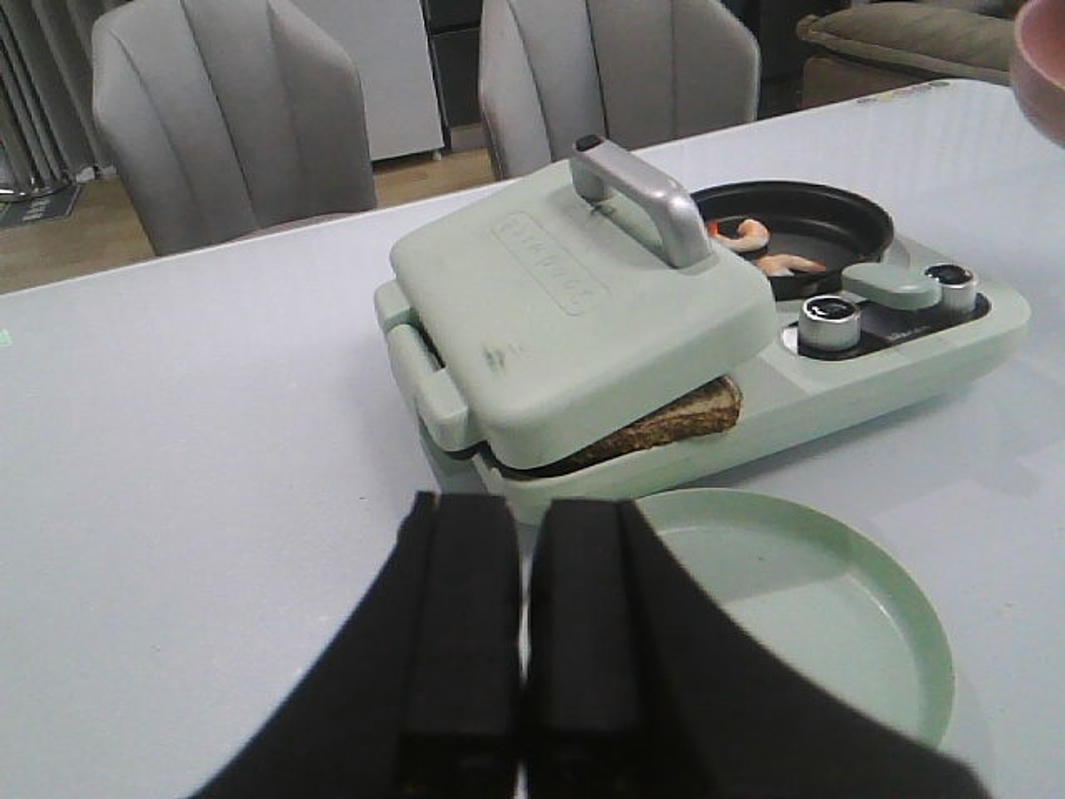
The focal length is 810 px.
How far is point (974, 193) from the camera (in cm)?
77.4
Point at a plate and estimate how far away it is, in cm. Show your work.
Position in the image: (816, 618)
Endpoints: (680, 490), (955, 697)
Span in the image = sqrt((955 - 680)**2 + (697 - 490)**2) = 344 px
Real span ~ 15.4 cm
Distance from the camera = focal length * real span / span in the image = 810 * 15.4 / 344 = 36.3 cm
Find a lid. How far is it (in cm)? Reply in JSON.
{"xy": [576, 315], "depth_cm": 43.3}
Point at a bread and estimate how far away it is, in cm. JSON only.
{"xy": [666, 425], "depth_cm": 41.2}
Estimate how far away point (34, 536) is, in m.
0.500
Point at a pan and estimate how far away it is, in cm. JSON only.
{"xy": [799, 232], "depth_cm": 61.9}
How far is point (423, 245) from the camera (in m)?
0.553
